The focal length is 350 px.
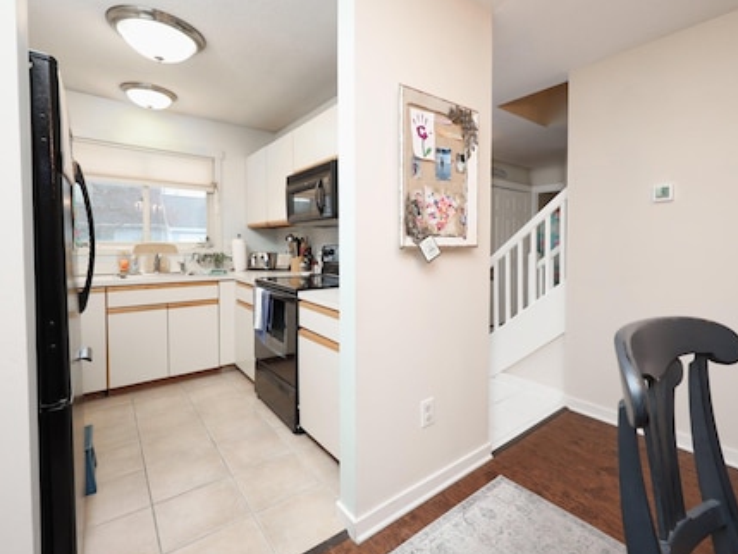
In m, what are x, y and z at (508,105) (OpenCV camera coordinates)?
(1.33, -1.61, 3.09)

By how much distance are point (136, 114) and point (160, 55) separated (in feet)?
4.75

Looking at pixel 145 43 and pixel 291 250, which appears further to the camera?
pixel 291 250

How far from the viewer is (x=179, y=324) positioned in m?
3.11

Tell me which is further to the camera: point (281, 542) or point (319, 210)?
point (319, 210)

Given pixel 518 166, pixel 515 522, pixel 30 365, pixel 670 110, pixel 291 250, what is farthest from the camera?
pixel 518 166

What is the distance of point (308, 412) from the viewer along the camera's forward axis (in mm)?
2106

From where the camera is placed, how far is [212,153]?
361 cm

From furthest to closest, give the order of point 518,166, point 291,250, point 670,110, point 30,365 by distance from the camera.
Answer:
point 518,166 > point 291,250 > point 670,110 > point 30,365

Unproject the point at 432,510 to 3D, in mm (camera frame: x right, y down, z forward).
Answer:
(304, 1022, 1610)

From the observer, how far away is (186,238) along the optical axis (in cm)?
365

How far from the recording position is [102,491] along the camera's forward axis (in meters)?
1.87

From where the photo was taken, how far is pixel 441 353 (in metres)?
1.68

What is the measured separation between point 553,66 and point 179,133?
3264 mm

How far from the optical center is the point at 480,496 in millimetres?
1657

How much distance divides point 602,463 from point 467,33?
2.31 meters

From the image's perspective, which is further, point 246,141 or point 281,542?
point 246,141

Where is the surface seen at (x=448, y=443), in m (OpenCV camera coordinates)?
(0.41, 0.80, 1.76)

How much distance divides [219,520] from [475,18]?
8.51ft

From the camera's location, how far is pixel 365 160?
1.36 m

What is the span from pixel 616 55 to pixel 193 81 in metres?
2.97

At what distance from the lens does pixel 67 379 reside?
1.18 meters

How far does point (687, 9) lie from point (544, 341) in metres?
2.13
